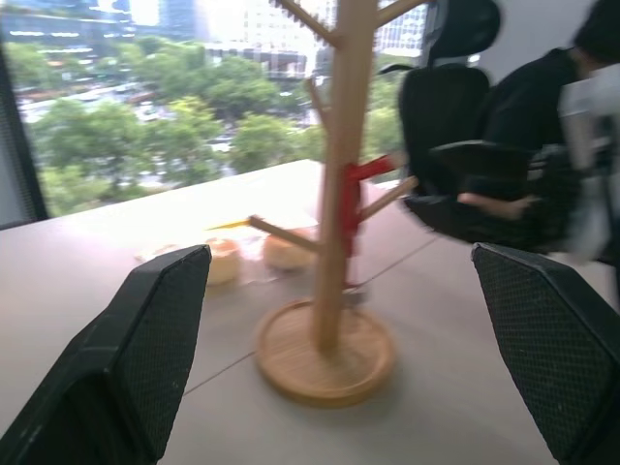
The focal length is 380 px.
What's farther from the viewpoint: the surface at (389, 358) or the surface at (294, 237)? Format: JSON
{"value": "surface at (389, 358)"}
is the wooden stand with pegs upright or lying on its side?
the wooden stand is upright.
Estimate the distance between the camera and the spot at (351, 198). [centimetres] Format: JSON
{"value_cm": 25.0}
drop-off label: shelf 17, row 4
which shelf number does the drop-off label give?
shelf 17
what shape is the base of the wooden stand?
round, like a disc
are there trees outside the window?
yes, there are green trees outside the window.
